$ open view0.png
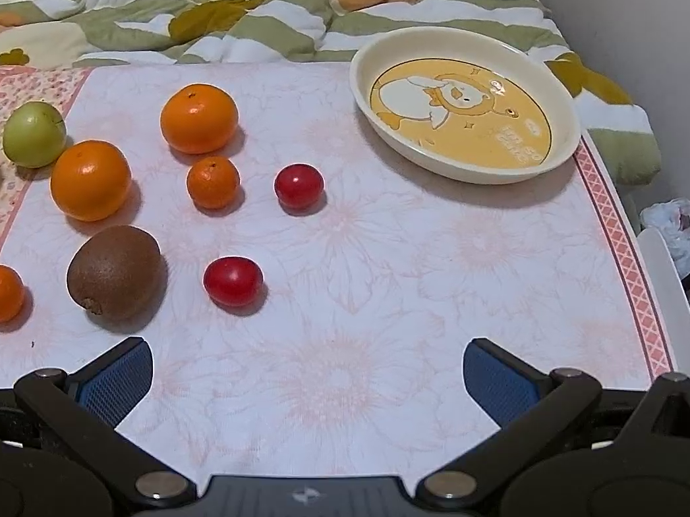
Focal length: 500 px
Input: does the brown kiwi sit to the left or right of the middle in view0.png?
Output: left
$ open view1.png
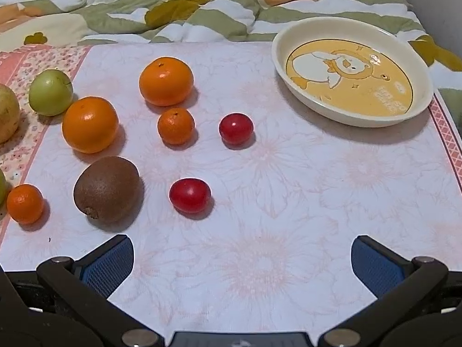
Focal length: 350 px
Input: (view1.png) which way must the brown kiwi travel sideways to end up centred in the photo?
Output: right
